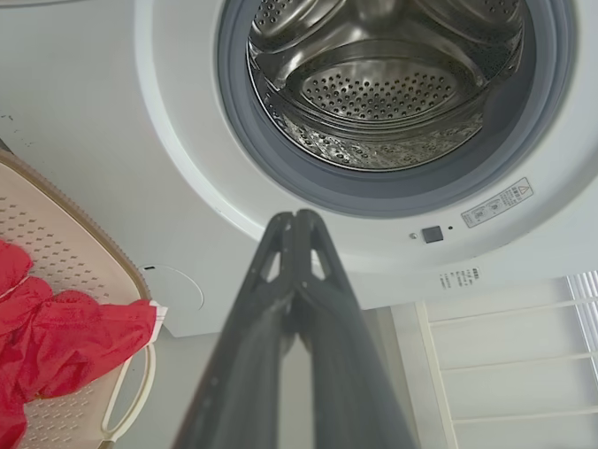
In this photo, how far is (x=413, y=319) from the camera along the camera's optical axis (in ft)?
7.01

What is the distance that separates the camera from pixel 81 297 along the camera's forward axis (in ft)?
1.73

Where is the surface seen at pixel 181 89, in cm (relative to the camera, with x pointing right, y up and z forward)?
(-12.9, 14.7, 46.6)

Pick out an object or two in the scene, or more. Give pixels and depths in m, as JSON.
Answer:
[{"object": "white rack", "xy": [567, 412], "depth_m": 1.812}]

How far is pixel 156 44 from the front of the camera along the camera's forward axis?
0.44m

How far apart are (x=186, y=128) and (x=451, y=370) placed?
1.94 meters

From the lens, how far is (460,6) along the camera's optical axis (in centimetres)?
67.7

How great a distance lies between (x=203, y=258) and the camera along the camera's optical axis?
1.987 ft

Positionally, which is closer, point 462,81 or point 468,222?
point 468,222

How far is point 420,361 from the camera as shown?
213.4 cm

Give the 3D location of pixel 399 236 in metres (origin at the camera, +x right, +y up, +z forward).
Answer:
(0.127, -0.015, 0.552)

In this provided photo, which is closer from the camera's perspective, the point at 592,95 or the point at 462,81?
the point at 592,95

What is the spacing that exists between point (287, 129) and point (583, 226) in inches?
14.11

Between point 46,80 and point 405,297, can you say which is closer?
point 46,80

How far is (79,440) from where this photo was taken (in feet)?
1.46

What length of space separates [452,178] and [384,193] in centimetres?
8.2

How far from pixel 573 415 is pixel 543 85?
191.3cm

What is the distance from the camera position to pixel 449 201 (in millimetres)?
508
